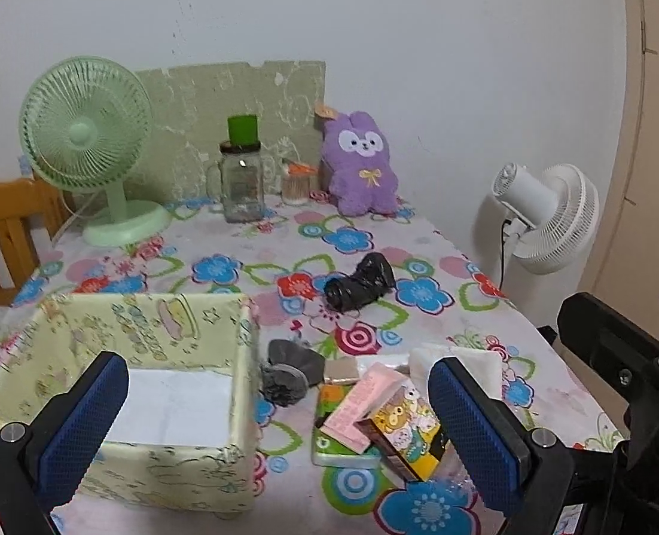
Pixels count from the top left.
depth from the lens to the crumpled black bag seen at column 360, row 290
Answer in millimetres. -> about 433 millimetres
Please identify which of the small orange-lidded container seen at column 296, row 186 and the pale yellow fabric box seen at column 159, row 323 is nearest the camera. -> the pale yellow fabric box
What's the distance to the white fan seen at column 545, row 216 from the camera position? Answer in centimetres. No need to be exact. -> about 75 centimetres
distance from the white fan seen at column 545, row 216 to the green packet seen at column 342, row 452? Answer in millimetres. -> about 743 millimetres
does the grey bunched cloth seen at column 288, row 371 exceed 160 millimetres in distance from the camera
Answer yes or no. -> yes
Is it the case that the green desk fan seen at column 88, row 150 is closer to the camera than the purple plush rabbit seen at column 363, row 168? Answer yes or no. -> yes
